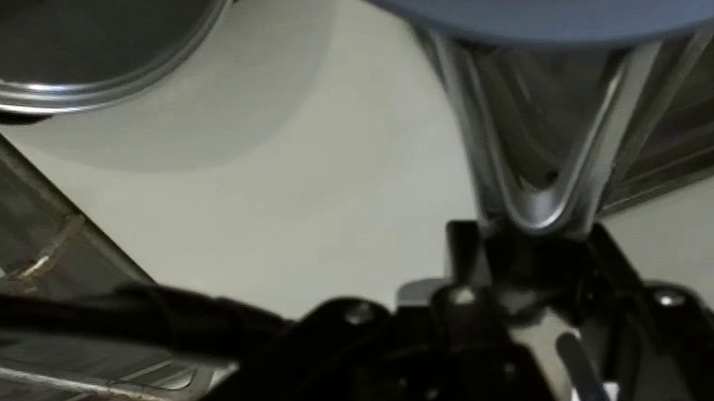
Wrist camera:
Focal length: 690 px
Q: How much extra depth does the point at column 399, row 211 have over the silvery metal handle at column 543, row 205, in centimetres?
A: 14.9
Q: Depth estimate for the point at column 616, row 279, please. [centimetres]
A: 14.4
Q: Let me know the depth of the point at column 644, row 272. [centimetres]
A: 31.2
